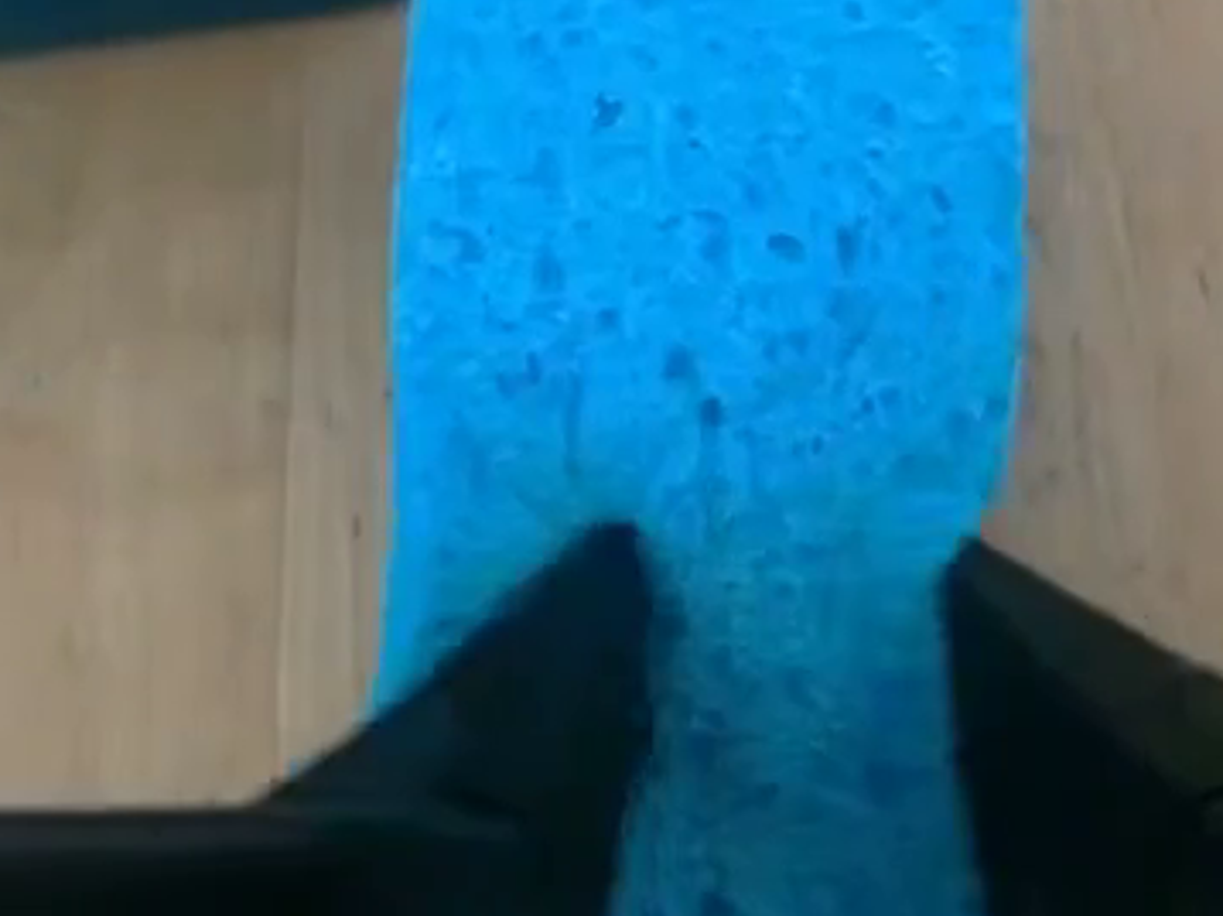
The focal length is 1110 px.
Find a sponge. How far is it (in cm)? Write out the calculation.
Position in the image: (708, 206)
Edge pixels: (399, 441), (1000, 463)
Size in pixels = sqrt((1000 - 399)^2 + (463 - 441)^2) = 601 px
True size: about 5.5 cm
Distance = focal length * true size / size in pixels = 1110 * 5.5 / 601 = 10.2 cm
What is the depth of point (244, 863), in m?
0.035
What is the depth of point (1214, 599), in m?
0.109
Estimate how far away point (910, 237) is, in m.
0.103
